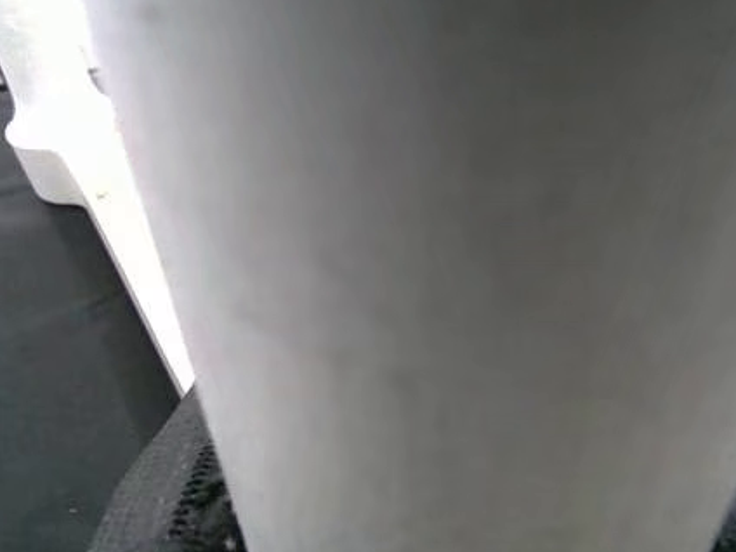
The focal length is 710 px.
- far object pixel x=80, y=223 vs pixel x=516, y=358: pixel x=80, y=223
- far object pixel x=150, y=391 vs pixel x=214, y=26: pixel x=150, y=391
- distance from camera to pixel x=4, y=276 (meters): 0.348
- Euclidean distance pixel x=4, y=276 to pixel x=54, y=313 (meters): 0.045
